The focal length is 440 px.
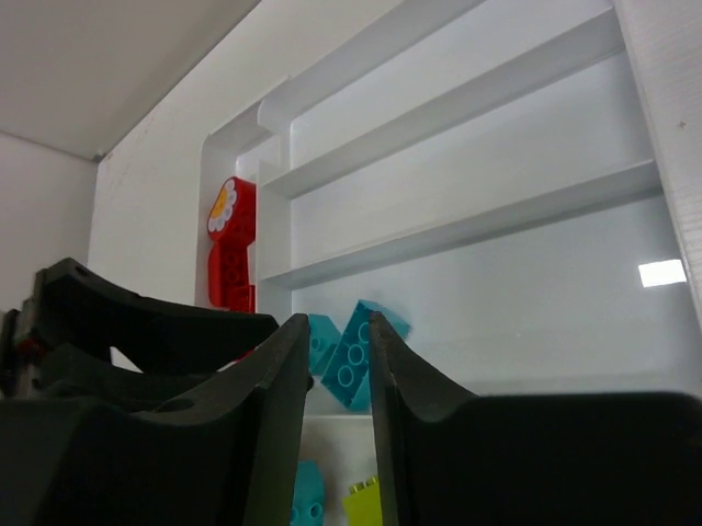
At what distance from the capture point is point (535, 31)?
0.835 ft

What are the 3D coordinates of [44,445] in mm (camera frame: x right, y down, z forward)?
(-23, 13, 32)

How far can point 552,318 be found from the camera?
221mm

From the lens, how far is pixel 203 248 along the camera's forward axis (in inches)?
15.86

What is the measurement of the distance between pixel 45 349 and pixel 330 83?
0.921ft

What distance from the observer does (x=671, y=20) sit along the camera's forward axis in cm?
20.9

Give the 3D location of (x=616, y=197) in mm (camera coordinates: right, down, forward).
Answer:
(128, -33, 208)

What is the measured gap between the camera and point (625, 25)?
0.648 ft

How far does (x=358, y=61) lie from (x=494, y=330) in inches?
8.94

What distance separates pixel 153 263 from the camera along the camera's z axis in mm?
556

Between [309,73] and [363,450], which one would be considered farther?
[309,73]

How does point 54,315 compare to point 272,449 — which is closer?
point 272,449

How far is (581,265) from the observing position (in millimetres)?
216

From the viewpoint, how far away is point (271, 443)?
84mm

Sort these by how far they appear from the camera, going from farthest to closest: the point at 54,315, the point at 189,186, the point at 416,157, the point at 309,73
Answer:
the point at 189,186 → the point at 309,73 → the point at 416,157 → the point at 54,315

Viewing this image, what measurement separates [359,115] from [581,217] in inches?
7.51

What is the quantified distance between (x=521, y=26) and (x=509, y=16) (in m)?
0.013

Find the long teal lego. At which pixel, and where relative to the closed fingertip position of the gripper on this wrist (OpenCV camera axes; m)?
(349, 362), offset (0.003, 0.043, 0.130)
